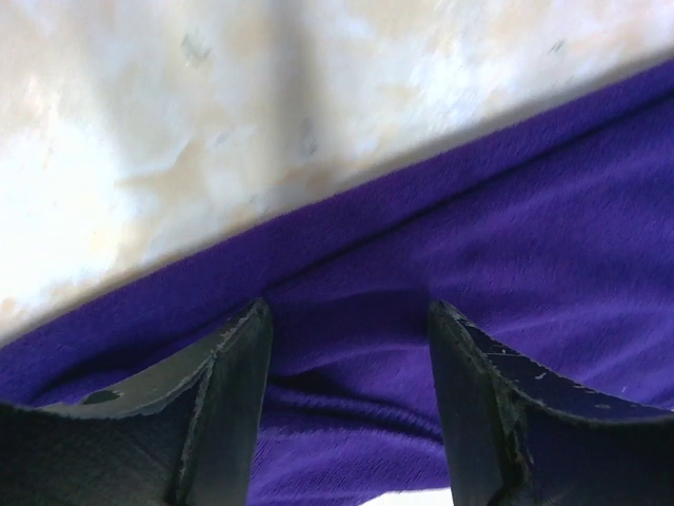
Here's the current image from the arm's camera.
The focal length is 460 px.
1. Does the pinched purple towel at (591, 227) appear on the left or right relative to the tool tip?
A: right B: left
A
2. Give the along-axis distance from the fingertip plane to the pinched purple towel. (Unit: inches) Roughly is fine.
1 inch
